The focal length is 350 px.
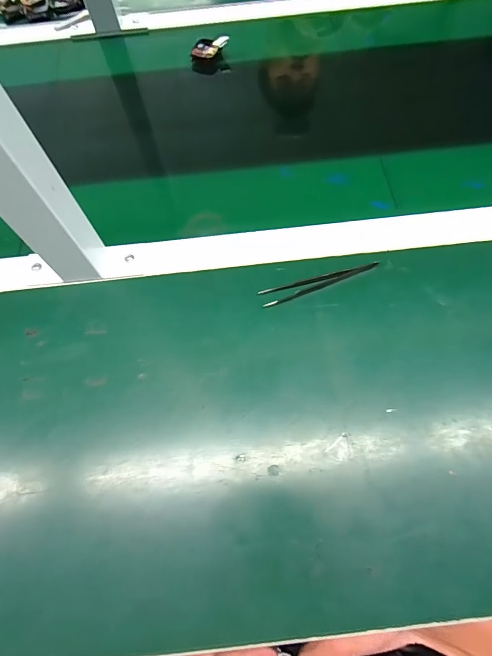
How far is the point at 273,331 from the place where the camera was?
12.73 inches

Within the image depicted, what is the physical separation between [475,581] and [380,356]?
0.170 metres

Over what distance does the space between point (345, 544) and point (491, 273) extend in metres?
0.278

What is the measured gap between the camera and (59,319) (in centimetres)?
34.0

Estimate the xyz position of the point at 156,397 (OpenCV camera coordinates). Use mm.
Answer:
(-78, 61, 308)

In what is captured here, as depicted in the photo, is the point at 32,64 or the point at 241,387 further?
the point at 32,64

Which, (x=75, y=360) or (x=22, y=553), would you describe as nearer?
(x=22, y=553)

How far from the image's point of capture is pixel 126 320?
339mm

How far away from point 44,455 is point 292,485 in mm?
202

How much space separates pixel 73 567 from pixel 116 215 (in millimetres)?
651

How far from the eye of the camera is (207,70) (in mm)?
508

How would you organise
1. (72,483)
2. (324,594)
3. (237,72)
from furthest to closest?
1. (237,72)
2. (72,483)
3. (324,594)

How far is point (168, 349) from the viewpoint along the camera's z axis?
1.060 feet

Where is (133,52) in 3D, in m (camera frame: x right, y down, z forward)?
(-0.178, -0.434, 0.560)

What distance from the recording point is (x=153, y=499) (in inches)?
10.67

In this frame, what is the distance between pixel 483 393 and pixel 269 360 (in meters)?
0.180

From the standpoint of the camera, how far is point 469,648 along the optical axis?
0.259m

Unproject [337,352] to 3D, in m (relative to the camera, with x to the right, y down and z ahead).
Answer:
(0.081, 0.022, 0.315)

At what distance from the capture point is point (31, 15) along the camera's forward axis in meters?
0.545

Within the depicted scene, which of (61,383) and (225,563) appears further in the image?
(61,383)

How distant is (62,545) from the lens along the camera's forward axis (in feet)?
0.855

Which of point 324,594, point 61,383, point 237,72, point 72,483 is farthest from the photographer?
point 237,72

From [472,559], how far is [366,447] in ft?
0.328
